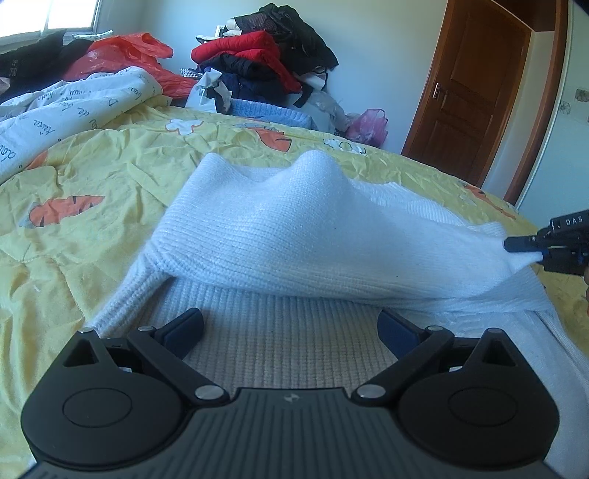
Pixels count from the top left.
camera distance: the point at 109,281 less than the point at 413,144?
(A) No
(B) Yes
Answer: B
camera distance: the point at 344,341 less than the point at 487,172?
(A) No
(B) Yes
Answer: B
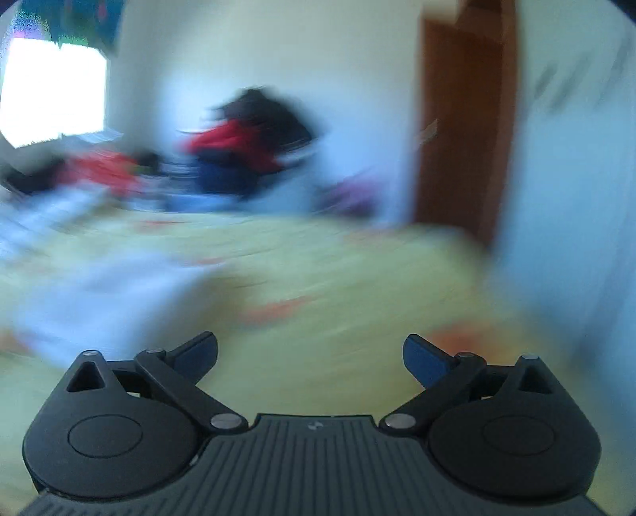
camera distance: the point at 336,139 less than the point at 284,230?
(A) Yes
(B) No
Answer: B
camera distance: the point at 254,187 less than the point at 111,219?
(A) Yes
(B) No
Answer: B
